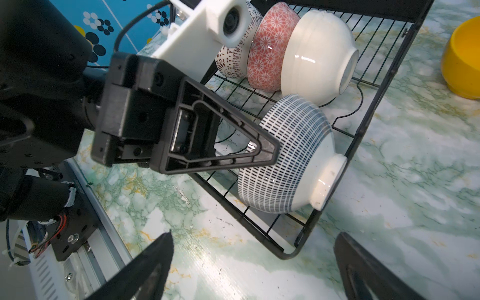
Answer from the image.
How far forward is the navy-dashed bowl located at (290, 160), measured from the fingertips along where the gripper points in cm? Just the number. Answer: 4.9
sideways offset the navy-dashed bowl vs gripper
[cm] Answer: right 3.1
